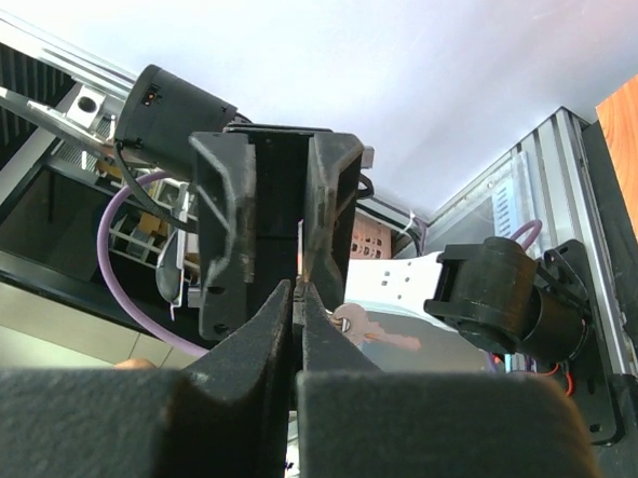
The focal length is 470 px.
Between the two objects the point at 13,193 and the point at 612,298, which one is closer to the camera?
the point at 612,298

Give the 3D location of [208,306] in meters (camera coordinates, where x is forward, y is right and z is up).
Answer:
(0.210, -0.050, -0.031)

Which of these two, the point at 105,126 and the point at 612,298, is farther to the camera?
the point at 105,126

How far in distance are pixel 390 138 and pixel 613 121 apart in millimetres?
286

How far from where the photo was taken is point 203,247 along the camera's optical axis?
212mm

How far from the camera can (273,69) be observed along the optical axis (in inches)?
24.96

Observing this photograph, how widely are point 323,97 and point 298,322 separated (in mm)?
590

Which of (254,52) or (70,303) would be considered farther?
(70,303)

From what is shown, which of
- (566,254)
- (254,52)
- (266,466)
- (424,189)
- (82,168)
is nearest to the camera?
(266,466)

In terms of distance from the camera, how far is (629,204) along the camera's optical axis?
44.2cm

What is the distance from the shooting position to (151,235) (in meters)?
4.317

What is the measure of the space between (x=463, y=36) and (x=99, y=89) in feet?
1.694

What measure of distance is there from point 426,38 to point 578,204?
0.262m

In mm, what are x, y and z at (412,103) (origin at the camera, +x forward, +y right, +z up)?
(634, 129, 187)

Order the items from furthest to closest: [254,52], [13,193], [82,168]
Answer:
[82,168], [13,193], [254,52]

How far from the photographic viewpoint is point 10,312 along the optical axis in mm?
3990

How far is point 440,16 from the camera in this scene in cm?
53.6

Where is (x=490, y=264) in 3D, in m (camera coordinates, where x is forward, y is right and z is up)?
(0.376, 0.139, -0.021)

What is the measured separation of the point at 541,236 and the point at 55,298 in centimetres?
420.4

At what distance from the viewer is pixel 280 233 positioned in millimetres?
221

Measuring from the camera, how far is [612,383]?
0.383 m

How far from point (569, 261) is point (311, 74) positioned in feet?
1.296

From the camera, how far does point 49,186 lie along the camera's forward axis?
4.250 metres
